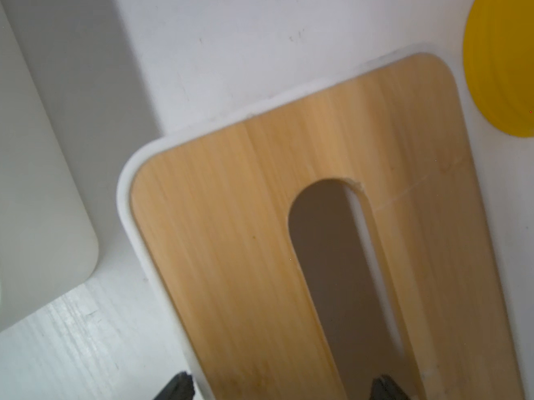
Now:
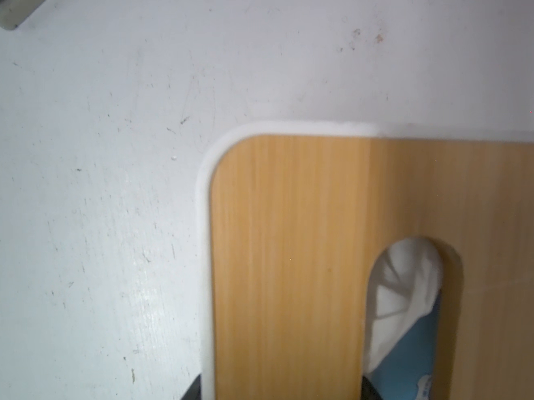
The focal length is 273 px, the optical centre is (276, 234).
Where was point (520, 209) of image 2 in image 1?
moved
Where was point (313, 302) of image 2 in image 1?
moved
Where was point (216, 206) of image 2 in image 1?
moved
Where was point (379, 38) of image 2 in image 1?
out of view
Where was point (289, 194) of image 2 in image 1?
moved
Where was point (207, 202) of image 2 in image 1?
moved
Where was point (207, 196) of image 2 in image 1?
moved
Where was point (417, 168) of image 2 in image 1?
moved
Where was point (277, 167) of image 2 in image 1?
moved
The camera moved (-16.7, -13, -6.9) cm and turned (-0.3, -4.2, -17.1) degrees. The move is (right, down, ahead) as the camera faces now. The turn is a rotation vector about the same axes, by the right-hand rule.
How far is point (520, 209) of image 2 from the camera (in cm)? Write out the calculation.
In image 1: it moved, so can't triangulate
Depth ≈ 7.4 cm
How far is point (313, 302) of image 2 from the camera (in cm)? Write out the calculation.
In image 1: it moved, so can't triangulate
Depth ≈ 7.0 cm
